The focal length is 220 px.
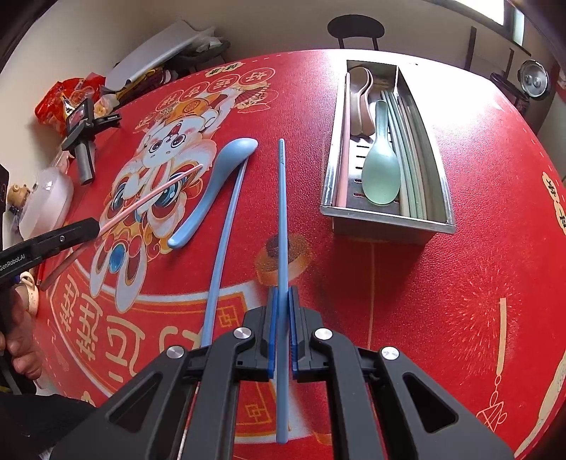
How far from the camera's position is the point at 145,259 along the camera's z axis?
8.12 inches

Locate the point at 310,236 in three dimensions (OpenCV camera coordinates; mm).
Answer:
(24, 1, 178)

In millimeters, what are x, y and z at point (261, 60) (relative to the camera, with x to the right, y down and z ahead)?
(-44, -405, 381)

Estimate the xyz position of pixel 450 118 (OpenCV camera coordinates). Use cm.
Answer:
(24.4, -16.9, 20.8)

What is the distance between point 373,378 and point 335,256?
111 mm

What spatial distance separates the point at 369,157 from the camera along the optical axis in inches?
7.12

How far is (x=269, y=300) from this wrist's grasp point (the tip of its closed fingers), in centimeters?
2.4

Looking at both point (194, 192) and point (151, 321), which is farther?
point (194, 192)

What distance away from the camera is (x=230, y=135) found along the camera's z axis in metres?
0.262

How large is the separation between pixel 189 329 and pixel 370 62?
0.410 meters

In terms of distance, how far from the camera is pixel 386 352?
0.216 feet

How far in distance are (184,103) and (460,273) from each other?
1.677 feet

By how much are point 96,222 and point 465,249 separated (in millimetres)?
327

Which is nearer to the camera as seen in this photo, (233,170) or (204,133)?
(233,170)

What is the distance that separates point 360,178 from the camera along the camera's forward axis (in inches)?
7.53

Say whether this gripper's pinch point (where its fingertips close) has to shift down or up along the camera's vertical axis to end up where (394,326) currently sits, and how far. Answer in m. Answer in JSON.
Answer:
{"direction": "down", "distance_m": 0.030}

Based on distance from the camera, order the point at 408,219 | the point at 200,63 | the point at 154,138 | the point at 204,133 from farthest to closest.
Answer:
the point at 200,63
the point at 154,138
the point at 204,133
the point at 408,219

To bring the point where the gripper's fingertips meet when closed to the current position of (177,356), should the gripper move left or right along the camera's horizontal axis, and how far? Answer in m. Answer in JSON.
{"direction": "left", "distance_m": 0.039}

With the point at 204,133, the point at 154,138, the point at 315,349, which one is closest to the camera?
the point at 315,349

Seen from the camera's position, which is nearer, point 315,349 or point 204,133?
point 315,349

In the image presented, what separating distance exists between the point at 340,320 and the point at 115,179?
0.403m

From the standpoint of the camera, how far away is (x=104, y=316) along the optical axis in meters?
0.186

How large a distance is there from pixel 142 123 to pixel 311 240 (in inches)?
18.52

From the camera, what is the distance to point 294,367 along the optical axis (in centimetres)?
6.9

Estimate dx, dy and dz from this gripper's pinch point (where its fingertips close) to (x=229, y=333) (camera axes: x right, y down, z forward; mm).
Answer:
(-22, 3, -49)

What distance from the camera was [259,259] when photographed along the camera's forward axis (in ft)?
0.588

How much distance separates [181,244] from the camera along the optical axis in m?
0.191
